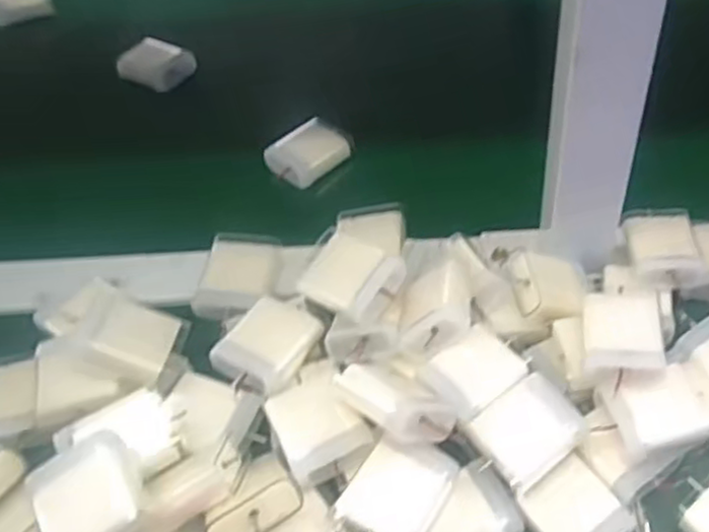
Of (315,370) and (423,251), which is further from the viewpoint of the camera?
(423,251)

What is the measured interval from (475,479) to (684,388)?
116 mm

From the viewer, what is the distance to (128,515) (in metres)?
0.341

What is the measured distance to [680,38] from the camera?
1239 mm

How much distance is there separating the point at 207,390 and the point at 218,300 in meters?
0.063

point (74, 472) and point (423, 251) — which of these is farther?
point (423, 251)

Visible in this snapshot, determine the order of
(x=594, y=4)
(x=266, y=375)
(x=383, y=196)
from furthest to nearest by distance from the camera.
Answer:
(x=383, y=196), (x=266, y=375), (x=594, y=4)

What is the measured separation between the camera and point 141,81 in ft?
2.077

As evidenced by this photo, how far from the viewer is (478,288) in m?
0.410

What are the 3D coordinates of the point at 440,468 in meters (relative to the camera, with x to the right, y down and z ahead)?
(0.041, 0.095, 0.340)

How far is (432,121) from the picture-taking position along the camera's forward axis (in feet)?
2.640

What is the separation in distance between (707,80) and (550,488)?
1.190 m

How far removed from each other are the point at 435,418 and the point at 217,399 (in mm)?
128

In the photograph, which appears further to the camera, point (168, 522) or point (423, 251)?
point (423, 251)

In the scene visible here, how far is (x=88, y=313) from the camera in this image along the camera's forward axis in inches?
15.89

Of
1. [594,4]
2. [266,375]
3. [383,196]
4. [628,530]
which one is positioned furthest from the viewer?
[383,196]

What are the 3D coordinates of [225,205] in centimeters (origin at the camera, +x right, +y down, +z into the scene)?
(-15.5, -7.6, 95.1)

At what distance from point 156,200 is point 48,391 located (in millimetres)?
582

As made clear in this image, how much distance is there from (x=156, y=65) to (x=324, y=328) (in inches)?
13.07

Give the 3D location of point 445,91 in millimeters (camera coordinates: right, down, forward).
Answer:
(103, -193, 795)

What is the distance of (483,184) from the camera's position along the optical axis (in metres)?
0.801

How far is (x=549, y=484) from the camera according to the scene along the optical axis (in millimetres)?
350

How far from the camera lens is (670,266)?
39.9cm
